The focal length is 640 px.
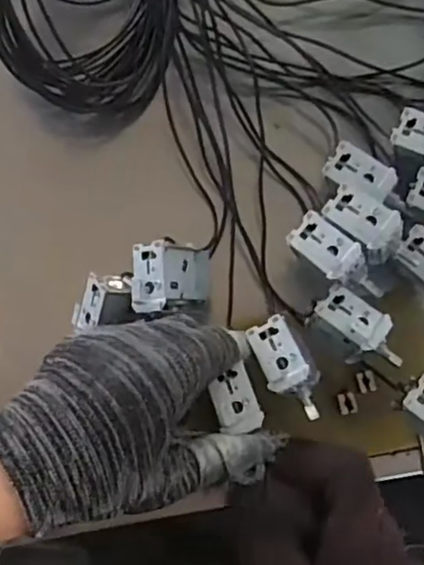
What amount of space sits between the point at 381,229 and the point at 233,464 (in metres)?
0.14

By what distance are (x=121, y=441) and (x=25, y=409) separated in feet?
0.15

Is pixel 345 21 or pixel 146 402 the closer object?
pixel 146 402

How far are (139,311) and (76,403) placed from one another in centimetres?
8.1

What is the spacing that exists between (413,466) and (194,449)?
0.528 feet

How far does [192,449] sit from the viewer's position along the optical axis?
0.31 meters

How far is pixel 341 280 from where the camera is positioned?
34.5 centimetres

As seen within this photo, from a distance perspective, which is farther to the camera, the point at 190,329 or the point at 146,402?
the point at 190,329

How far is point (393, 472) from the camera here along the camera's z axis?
39.8 cm

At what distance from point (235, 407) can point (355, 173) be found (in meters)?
0.15

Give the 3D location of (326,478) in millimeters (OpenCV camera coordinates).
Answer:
(59, 100, 321)

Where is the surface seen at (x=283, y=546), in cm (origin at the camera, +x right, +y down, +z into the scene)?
(3.6, 13.4, 31.7)

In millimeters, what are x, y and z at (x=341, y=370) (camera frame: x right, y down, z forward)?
(80, 55, 391)

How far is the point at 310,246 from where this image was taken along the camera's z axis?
13.60 inches

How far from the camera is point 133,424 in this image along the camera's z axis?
0.927ft

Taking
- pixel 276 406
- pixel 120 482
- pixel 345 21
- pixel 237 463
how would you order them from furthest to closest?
1. pixel 345 21
2. pixel 276 406
3. pixel 237 463
4. pixel 120 482

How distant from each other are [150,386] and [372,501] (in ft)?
0.42

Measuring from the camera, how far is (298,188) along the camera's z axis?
41.6cm

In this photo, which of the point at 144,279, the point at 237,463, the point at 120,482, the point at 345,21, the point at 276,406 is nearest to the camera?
the point at 120,482

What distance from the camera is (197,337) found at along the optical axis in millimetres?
314

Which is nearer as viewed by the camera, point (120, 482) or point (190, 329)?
point (120, 482)

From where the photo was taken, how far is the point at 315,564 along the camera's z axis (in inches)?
12.17

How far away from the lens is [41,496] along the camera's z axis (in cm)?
26.9
